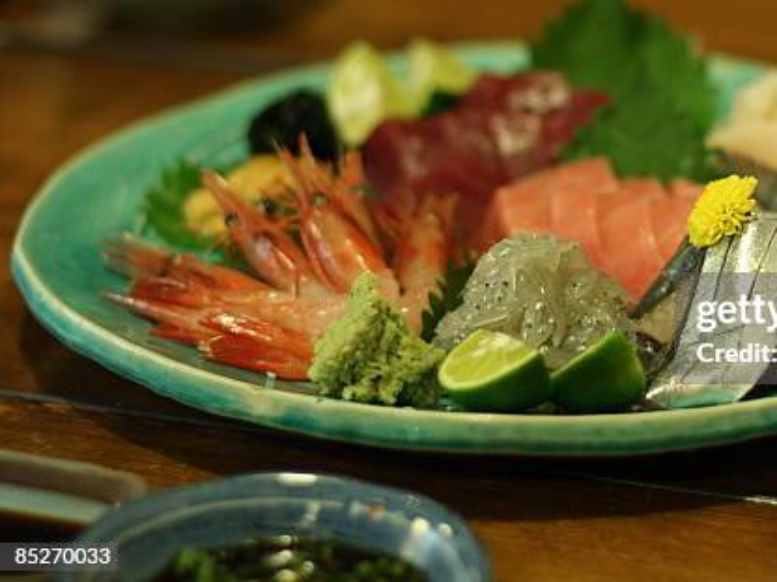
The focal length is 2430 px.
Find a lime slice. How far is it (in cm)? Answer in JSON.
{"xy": [495, 374], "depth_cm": 64.3}
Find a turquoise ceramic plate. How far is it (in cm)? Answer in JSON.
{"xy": [243, 396], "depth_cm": 65.2}
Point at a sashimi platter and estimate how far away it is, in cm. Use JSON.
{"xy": [544, 243], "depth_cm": 68.5}
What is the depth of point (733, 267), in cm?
66.8
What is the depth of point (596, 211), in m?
0.757
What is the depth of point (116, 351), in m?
0.675
